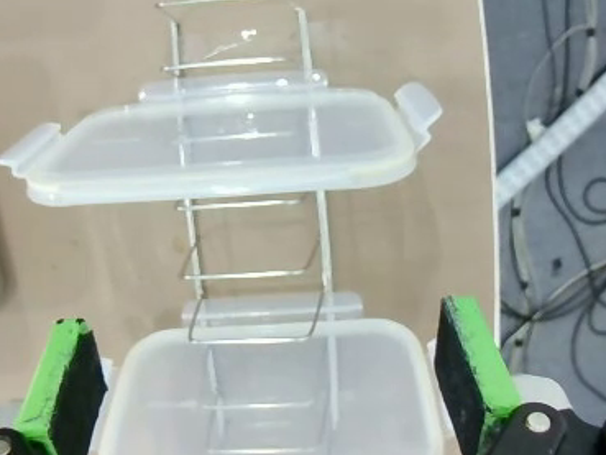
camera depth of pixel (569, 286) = 136.6 centimetres
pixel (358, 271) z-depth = 41.5 centimetres
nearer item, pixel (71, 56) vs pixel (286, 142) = pixel (286, 142)
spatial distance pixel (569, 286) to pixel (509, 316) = 16.7 centimetres
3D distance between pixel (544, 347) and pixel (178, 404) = 128.0 centimetres
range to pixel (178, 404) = 34.4 centimetres
